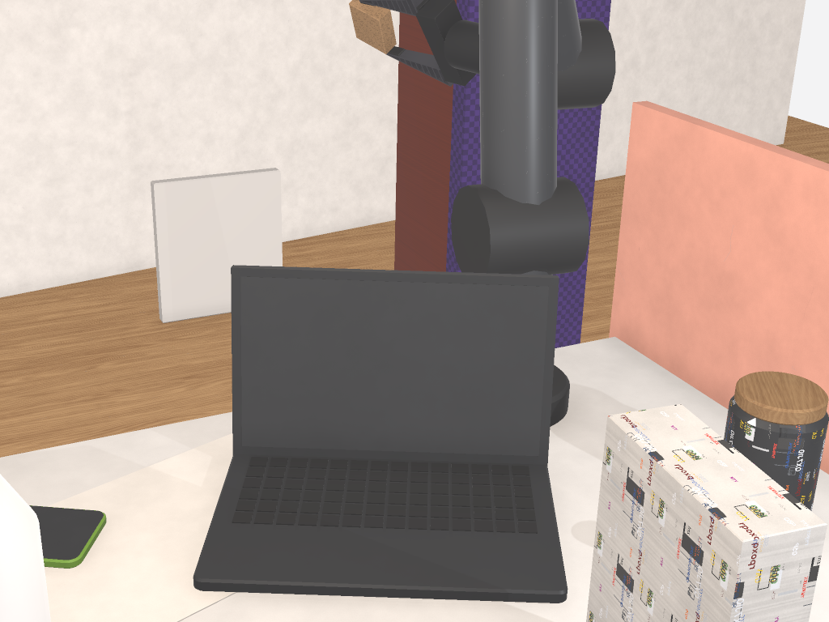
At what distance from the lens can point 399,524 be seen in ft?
3.252

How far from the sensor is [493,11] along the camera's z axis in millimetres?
1069

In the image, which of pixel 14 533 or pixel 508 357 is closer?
pixel 14 533

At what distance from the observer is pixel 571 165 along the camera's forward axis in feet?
9.311

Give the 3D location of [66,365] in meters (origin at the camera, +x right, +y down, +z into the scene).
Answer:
(-0.993, 0.156, 3.278)

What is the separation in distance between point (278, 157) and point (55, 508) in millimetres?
3228

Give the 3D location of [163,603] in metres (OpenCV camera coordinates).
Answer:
(-0.198, 0.230, 0.904)

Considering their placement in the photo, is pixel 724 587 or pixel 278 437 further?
pixel 278 437

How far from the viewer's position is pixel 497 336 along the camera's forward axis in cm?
106.2

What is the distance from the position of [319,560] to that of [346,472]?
0.457 ft

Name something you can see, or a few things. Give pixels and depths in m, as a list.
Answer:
- box [373,26]: 1.462 m

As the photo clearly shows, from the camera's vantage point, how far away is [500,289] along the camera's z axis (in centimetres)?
105.1

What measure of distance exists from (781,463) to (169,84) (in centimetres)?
317.9

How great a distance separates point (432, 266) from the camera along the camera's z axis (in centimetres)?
332.9

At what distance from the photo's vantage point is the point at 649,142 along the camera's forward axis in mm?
1286

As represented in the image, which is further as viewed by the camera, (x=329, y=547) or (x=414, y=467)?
(x=414, y=467)

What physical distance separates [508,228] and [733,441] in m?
0.285

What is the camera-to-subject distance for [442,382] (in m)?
1.074
